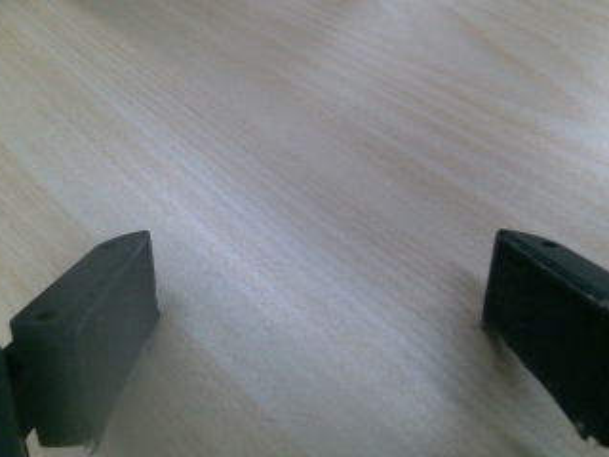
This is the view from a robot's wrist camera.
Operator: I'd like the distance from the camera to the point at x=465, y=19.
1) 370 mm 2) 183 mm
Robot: 2
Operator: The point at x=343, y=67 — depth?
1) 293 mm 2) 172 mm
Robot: 2
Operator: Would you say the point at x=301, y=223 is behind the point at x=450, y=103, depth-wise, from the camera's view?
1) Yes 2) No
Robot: 2
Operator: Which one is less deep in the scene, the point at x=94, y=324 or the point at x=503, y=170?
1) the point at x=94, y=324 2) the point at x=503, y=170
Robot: 1
